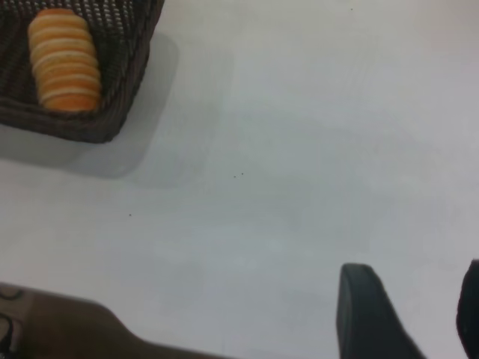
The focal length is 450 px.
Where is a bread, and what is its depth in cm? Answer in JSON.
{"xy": [63, 60], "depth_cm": 45.1}
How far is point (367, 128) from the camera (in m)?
0.50
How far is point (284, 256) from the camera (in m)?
0.43
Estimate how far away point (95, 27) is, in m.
0.52
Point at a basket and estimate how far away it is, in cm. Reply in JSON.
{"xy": [122, 24], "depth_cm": 50.7}
